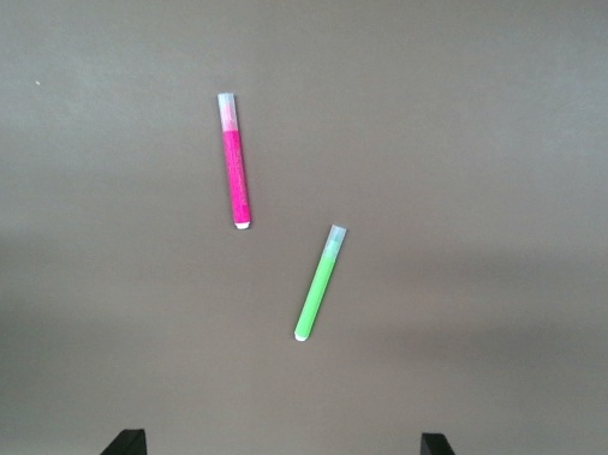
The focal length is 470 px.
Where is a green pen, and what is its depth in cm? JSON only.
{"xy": [333, 244], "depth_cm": 48.5}
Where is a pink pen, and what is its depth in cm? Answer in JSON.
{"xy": [232, 138], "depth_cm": 45.6}
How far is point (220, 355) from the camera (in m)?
0.524
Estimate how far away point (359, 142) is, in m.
0.467
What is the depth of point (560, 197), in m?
0.482
